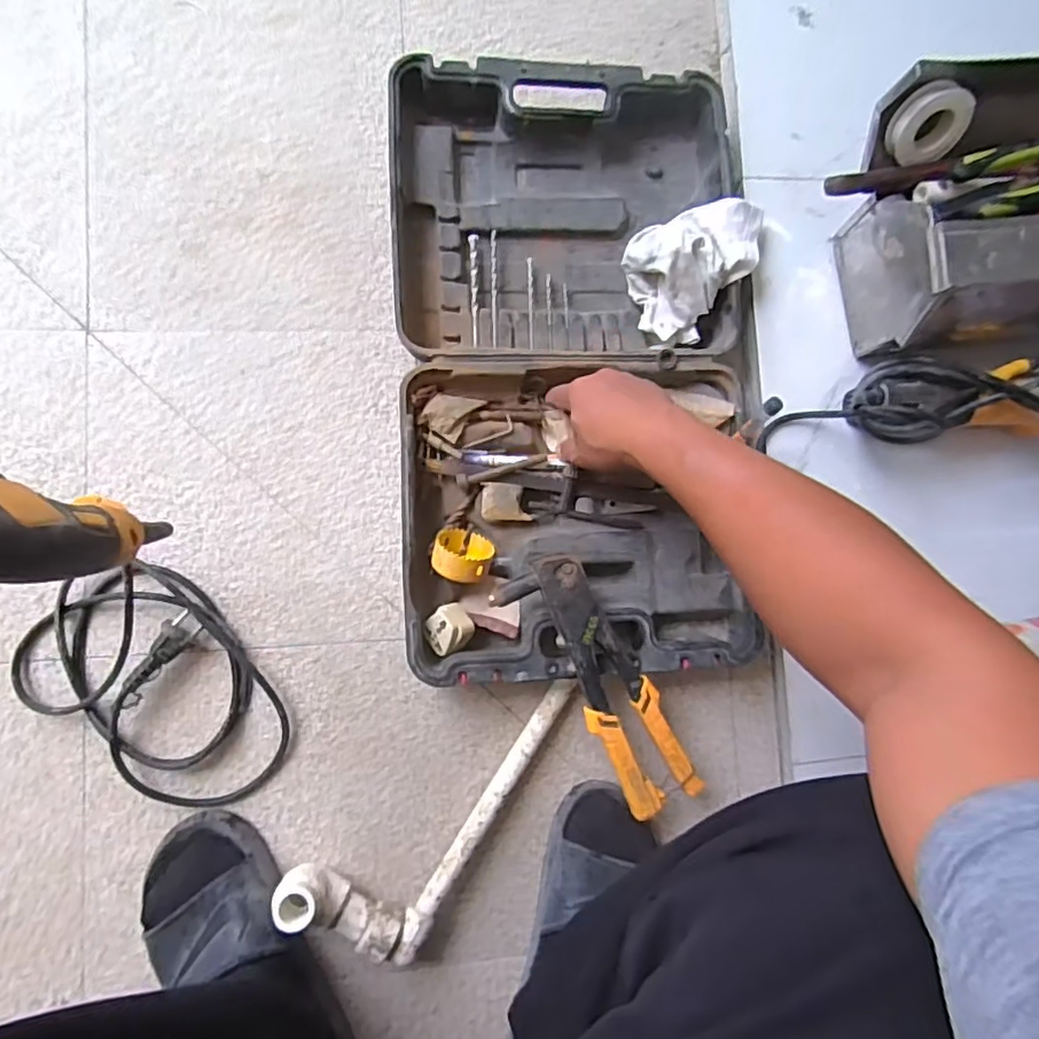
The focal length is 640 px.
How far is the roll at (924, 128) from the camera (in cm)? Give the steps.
Edge pixels: (962, 86), (895, 164)
True span ≈ 9.5 cm
Span in the image = √((962 − 895)² + (164 − 86)²) = 103 px
Depth = focal length × true span ÷ span in the image = 640 × 9.5 ÷ 103 = 59.0 cm
